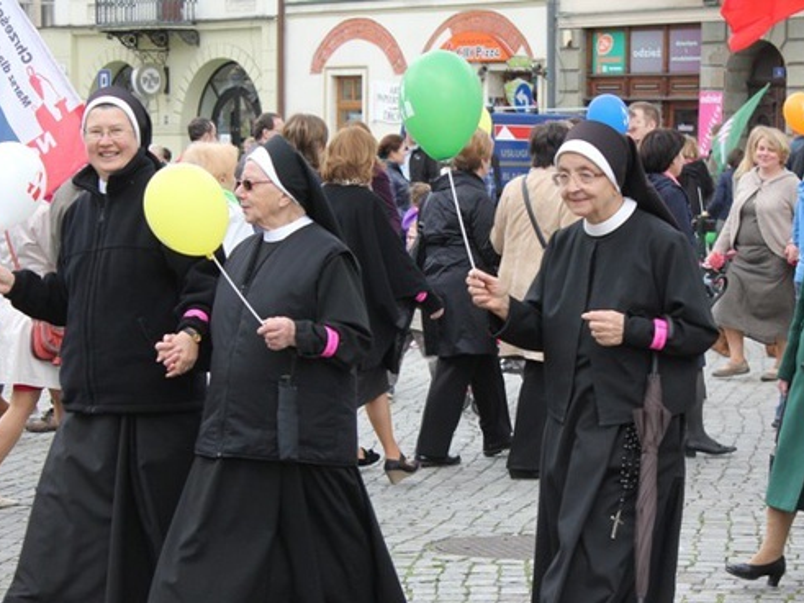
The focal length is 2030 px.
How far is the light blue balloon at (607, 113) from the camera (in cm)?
1188.7
